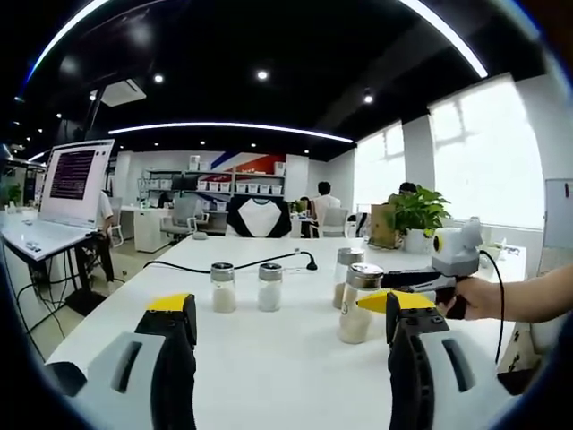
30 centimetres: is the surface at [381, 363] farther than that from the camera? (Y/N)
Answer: N
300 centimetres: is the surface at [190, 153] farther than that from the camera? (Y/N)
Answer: Y
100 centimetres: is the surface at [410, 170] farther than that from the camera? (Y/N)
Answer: Y
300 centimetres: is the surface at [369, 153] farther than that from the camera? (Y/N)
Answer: Y
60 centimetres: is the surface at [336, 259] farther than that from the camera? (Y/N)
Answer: Y
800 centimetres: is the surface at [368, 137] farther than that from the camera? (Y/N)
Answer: N
